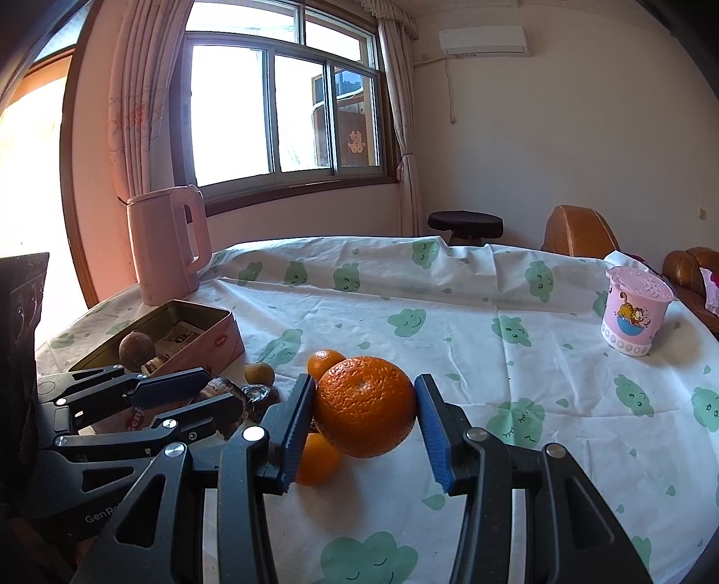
<question>To shove the pink kettle near (168, 266) toward the middle of the image, which side of it do you press on, left or right?</question>
<answer>left</answer>
<question>A crop window is centered on the big orange near (365, 400). To re-center it on the pink kettle near (168, 266), which way should it slide, left or right?</question>
<answer>left</answer>
<question>If a background remover erased everything farther away than the nearer of the brown fruit near (258, 373) and the smaller orange near (320, 459), would the brown fruit near (258, 373) survive?</question>
<answer>no</answer>
<question>If the lens is focused on the smaller orange near (320, 459), should I tell the photographer to turn the focus farther or nearer to sharpen the brown fruit near (258, 373)?</question>
<answer>farther</answer>
<question>Suppose a haze effect is added that grows stronger toward the top of the picture; which of the pink kettle near (168, 266) or the smaller orange near (320, 459) looks hazier?</question>
<answer>the pink kettle</answer>
